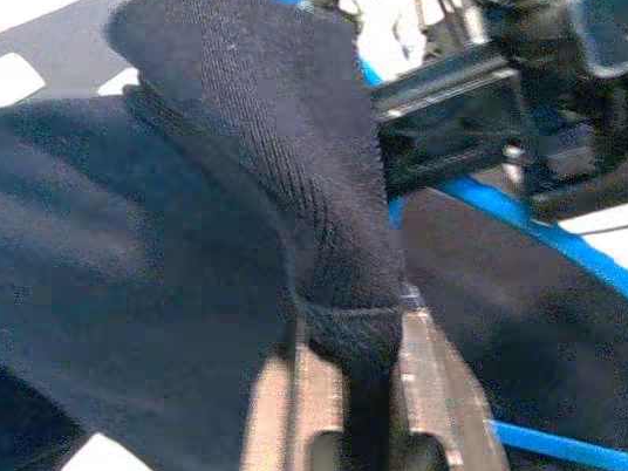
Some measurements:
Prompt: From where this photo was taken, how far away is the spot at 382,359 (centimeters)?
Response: 7.4 cm

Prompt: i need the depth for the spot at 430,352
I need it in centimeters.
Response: 7.4 cm

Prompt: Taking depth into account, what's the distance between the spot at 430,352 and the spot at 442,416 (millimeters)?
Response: 10 mm

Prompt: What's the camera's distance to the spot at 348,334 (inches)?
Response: 2.9 in

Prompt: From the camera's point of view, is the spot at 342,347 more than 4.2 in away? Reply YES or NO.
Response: NO

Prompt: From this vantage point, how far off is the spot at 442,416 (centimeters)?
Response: 6.7 cm

